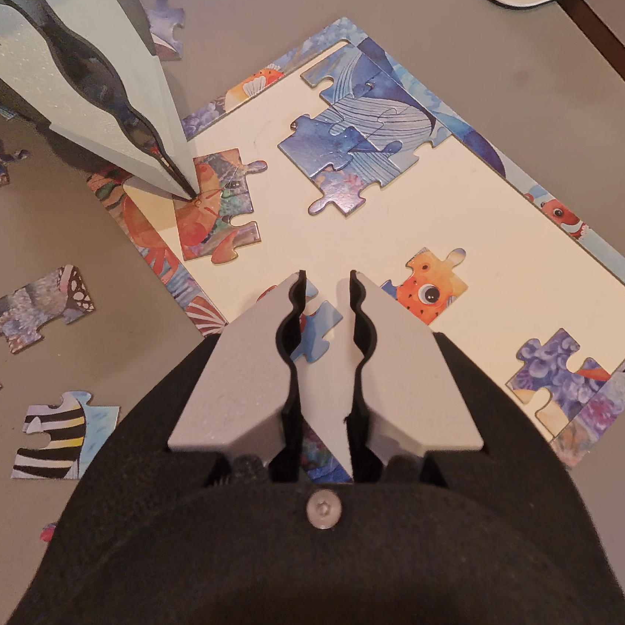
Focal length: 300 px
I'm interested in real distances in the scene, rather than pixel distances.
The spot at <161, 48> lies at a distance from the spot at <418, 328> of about 0.27 metres.
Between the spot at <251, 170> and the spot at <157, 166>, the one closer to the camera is the spot at <157, 166>.
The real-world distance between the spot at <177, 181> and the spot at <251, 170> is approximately 0.05 metres.
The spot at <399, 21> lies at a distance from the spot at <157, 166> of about 0.21 metres.
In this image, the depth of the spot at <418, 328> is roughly 0.09 metres.
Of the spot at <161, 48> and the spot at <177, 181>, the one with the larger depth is the spot at <161, 48>.
